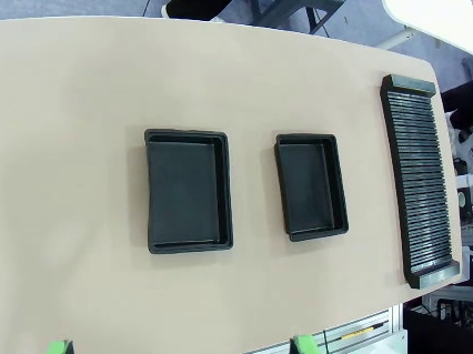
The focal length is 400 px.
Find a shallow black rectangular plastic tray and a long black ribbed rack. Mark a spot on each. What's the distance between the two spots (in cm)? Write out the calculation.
Shallow black rectangular plastic tray: at (188, 162), depth ≈ 64.5 cm
Long black ribbed rack: at (410, 121), depth ≈ 80.3 cm
Gap in the image plane ≈ 53.7 cm
Depth gap = 80.3 − 64.5 = 15.8 cm
Total distance = √(gap in the image plane² + depth gap²) = √(53.7² + 15.8²) = 56.0 cm
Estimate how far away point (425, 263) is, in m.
0.80
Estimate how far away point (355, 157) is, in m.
0.77
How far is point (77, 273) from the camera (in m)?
0.58
